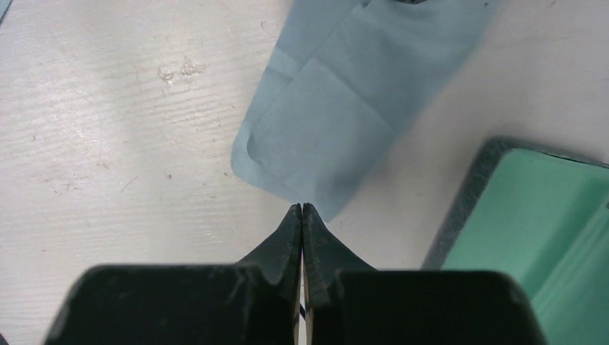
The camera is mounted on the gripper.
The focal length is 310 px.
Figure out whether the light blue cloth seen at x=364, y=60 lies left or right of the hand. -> right
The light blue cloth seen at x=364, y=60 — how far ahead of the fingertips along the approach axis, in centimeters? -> 5.4 cm
